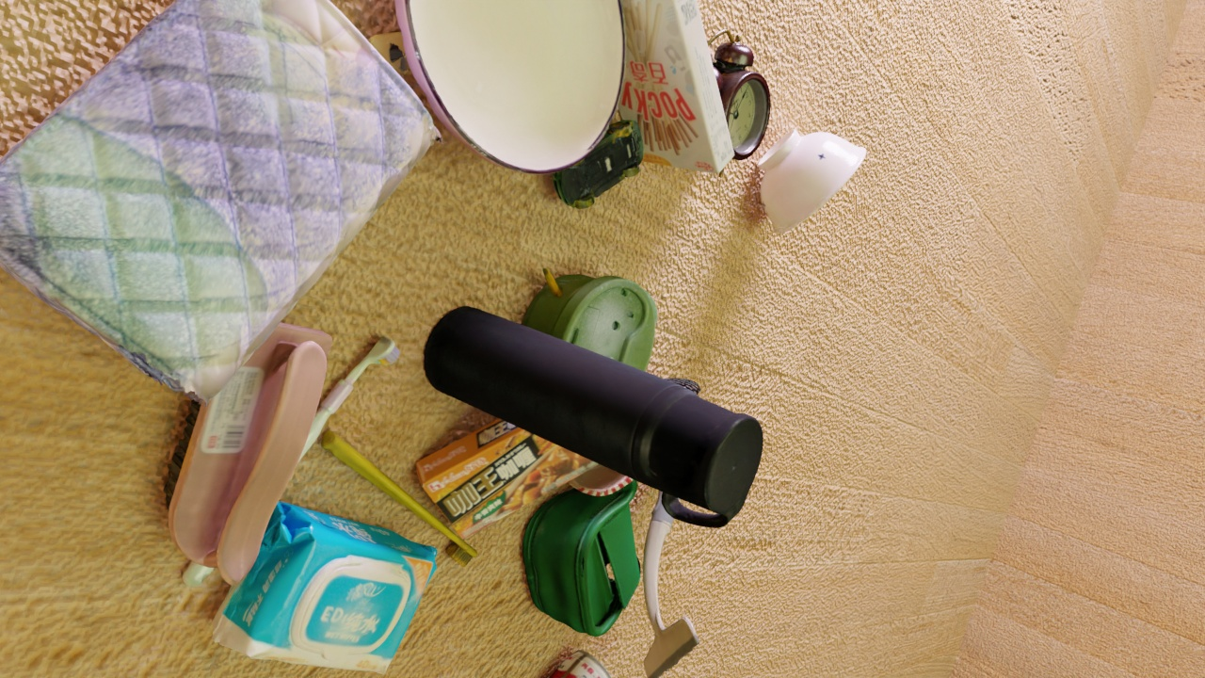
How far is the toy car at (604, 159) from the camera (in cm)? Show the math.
Opposite edges: (559, 199), (640, 129)
True size parallel to the image plane ≈ 8.2 cm
Size in the image = √((640 − 559)² + (199 − 129)²) = 107 px
Focal length ≈ 860 px
Depth = focal length × true size ÷ size in the image = 860 × 8.2 ÷ 107 = 65.9 cm
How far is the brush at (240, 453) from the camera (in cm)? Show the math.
Opposite edges: (290, 325), (204, 566)
True size parallel to the image plane ≈ 14.4 cm
Size in the image = √((290 − 204)² + (566 − 325)²) = 256 px
Depth = focal length × true size ÷ size in the image = 860 × 14.4 ÷ 256 = 48.4 cm
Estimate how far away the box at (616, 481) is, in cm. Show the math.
Opposite edges: (695, 381), (588, 495)
True size parallel to the image plane ≈ 14.1 cm
Size in the image = √((695 − 588)² + (495 − 381)²) = 156 px
Depth = focal length × true size ÷ size in the image = 860 × 14.1 ÷ 156 = 77.7 cm
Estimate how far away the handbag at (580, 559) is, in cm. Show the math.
Opposite edges: (578, 490), (579, 632)
True size parallel to the image plane ≈ 12.9 cm
Size in the image = √((579 − 578)² + (632 − 490)²) = 142 px
Depth = focal length × true size ÷ size in the image = 860 × 12.9 ÷ 142 = 78.1 cm
